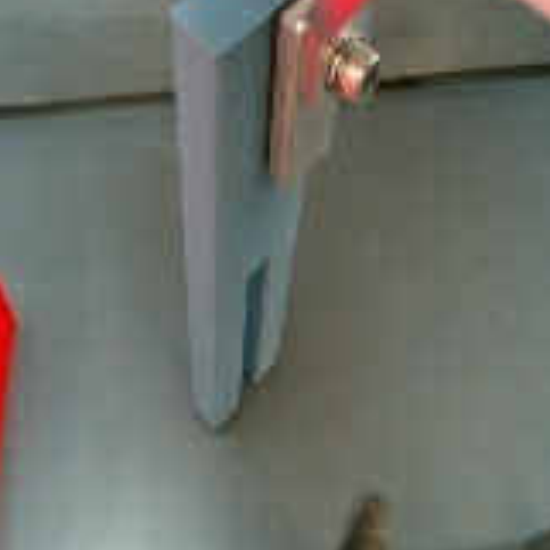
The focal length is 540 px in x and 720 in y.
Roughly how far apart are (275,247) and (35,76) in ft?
0.662

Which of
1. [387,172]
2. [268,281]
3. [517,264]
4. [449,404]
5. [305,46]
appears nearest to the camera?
[305,46]

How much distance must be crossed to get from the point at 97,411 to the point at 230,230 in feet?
0.378

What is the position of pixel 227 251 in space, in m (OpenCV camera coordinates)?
(-0.014, -0.005, 0.160)

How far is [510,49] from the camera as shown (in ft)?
1.134

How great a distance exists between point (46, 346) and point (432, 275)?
191 millimetres

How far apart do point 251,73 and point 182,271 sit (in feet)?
0.510

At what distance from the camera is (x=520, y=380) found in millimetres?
254

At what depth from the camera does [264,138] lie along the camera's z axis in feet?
0.470

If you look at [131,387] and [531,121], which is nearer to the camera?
[131,387]

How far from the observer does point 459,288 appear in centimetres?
27.5

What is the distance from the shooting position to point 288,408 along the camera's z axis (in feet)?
0.789

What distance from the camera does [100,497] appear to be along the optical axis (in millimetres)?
217

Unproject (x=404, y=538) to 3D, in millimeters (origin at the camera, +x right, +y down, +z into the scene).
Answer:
(51, 78, 220)

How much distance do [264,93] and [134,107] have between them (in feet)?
0.682

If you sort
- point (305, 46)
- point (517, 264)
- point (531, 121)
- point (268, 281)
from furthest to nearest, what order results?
point (531, 121)
point (517, 264)
point (268, 281)
point (305, 46)

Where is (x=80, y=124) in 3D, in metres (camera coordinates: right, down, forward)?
(-0.117, -0.068, 0.309)

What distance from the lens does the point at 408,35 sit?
0.333m

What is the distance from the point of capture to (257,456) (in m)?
0.230

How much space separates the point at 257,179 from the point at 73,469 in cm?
13.3

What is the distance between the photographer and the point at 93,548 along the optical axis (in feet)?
0.683

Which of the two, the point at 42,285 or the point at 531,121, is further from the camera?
the point at 531,121

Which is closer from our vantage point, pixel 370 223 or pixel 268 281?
pixel 268 281
